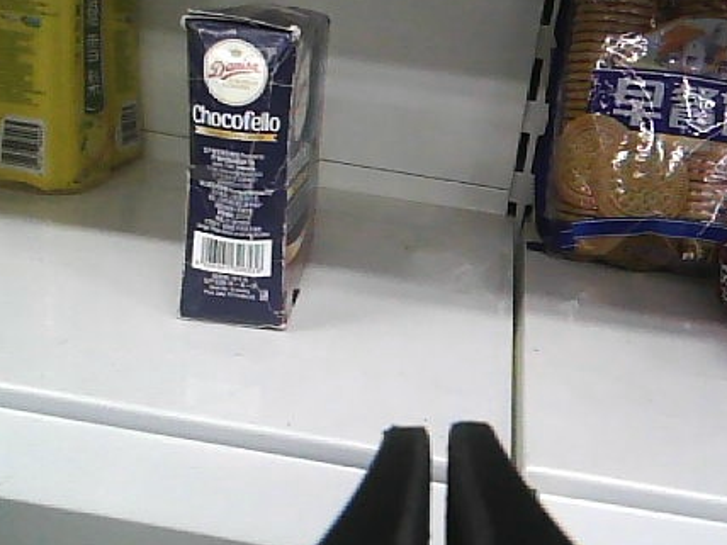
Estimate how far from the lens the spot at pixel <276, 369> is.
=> Around 31.6 centimeters.
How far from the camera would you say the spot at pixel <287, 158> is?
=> 32.6 centimeters, roughly.
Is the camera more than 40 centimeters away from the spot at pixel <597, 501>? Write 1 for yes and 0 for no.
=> 0
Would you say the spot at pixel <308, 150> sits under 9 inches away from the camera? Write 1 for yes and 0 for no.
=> 0
